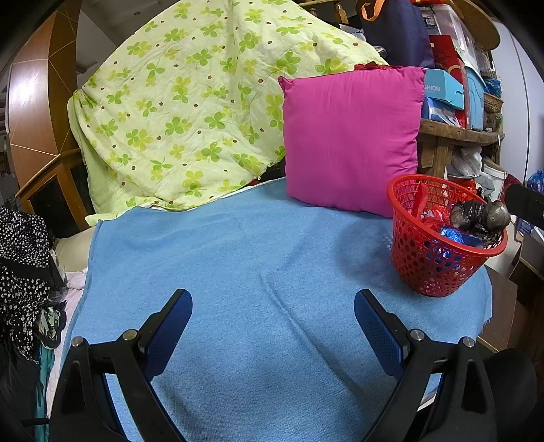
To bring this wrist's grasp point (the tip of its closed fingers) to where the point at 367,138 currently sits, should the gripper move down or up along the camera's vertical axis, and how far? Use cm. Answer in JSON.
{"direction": "up", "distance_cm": 23.9}

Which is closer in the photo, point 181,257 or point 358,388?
point 358,388

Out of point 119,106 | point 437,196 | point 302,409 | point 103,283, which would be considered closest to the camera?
point 302,409

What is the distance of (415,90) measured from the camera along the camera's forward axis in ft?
0.939

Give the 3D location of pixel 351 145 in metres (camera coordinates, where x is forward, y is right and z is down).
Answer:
(0.414, 0.182, -0.196)

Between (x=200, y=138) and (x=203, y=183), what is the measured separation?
0.247 metres

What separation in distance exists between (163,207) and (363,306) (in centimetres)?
79.4

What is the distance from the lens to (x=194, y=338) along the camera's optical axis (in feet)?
0.950

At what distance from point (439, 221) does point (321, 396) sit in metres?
0.315

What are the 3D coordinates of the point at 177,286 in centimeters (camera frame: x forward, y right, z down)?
(39.9, -19.6, 11.4)

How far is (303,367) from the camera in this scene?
0.227 m

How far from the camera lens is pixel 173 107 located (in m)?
0.815

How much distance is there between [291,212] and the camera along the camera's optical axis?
56.9 centimetres

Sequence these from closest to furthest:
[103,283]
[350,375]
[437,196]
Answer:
[350,375] < [437,196] < [103,283]

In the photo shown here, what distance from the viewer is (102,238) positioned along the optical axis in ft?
1.806

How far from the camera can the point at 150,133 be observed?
80.9 cm

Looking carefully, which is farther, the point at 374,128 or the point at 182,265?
the point at 182,265

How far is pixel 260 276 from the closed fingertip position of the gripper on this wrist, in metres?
0.261

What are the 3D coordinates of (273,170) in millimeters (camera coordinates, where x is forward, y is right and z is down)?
(967, 17, -294)

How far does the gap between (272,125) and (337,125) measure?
46.5cm

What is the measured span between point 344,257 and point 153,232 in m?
0.560

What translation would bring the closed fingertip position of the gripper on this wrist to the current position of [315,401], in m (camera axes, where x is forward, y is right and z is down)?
(0.052, 0.054, 0.165)

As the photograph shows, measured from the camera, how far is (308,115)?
0.458 metres

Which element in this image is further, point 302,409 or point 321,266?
point 321,266

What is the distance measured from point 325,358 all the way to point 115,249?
2.140 ft

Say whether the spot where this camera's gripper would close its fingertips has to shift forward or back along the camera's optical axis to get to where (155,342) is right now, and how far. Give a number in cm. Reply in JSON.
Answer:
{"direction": "back", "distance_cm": 6.5}

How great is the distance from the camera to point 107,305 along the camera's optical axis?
1.207 feet
